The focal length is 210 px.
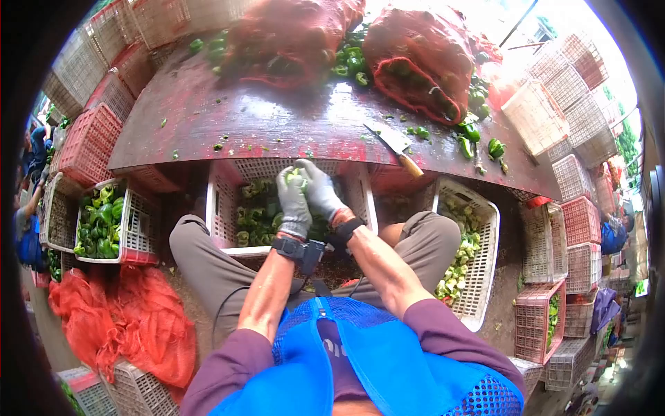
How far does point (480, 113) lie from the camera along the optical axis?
740 millimetres

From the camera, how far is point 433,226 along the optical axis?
504 mm

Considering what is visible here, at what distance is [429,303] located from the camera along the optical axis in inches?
11.08

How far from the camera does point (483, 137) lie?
0.746m

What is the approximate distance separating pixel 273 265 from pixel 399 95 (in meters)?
0.682

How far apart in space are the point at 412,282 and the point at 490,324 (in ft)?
3.425

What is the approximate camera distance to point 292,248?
15.50 inches

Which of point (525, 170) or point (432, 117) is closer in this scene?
point (432, 117)

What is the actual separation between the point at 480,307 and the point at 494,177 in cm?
51.5

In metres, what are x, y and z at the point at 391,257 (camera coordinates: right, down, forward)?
(0.094, 0.066, 0.384)

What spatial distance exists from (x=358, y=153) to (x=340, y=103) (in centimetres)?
21.0

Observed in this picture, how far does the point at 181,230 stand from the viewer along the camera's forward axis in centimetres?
40.9

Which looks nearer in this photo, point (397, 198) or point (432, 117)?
point (432, 117)

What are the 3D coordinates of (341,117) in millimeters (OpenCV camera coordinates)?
(4, -333, 627)

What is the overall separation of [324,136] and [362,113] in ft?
0.554

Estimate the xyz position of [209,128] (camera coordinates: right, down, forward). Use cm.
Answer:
(-43.5, -30.8, 56.0)

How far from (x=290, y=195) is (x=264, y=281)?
0.567ft

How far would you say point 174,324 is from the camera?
627 mm

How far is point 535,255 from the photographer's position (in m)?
0.937

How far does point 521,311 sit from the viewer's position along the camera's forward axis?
34.64 inches
